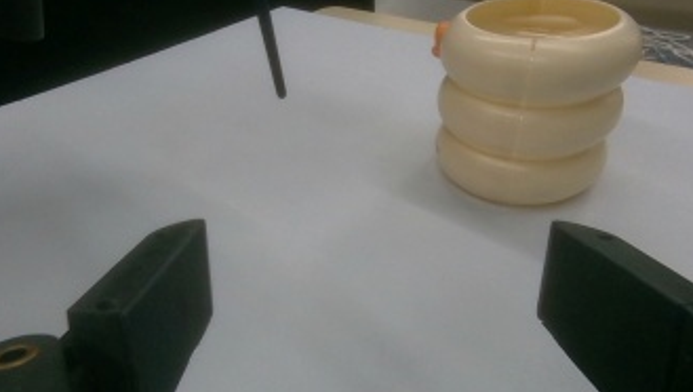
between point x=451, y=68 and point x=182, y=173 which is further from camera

Point x=182, y=173 is the farther one.

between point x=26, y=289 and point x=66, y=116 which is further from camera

Point x=66, y=116 is the farther one.

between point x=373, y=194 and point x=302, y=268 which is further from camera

Point x=373, y=194 is the farther one.

